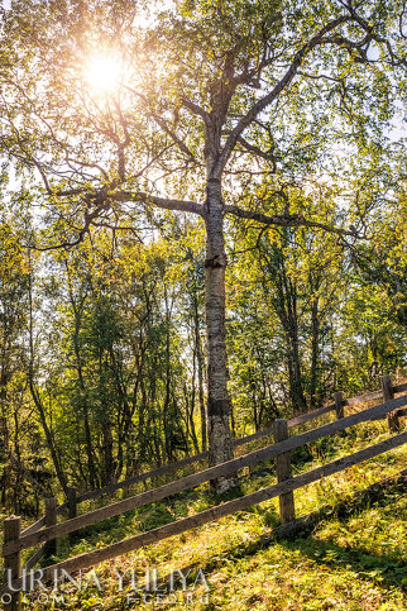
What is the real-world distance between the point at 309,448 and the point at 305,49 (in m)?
11.0

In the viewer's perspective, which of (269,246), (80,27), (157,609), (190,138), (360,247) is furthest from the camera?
(269,246)

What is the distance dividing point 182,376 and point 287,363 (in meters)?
9.53

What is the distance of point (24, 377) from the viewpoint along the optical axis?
90.2ft

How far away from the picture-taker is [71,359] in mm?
25925

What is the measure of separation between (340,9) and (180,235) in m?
8.05

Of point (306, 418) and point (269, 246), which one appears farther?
point (269, 246)

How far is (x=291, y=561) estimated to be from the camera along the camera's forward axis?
6111 millimetres

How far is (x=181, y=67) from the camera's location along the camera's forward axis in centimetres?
1066

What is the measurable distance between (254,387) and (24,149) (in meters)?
19.0

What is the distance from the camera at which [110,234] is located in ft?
45.2

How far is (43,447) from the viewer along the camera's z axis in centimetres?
3671

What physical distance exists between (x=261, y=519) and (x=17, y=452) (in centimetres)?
2310

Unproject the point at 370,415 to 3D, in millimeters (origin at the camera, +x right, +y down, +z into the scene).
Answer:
(2727, 1761, 7210)

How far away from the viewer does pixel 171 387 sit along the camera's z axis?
30900 millimetres

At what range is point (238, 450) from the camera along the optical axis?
1648cm

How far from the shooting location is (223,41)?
10.2m

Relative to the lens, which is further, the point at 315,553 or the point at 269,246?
the point at 269,246

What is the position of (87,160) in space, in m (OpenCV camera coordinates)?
(-2.84, -3.64, 11.17)

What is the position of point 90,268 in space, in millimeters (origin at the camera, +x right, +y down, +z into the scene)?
(-3225, -1109, 13281)

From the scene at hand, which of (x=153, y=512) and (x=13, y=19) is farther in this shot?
(x=153, y=512)

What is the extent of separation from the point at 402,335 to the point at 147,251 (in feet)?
54.2

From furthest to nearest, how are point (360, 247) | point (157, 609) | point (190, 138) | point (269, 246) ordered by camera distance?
point (269, 246), point (190, 138), point (360, 247), point (157, 609)
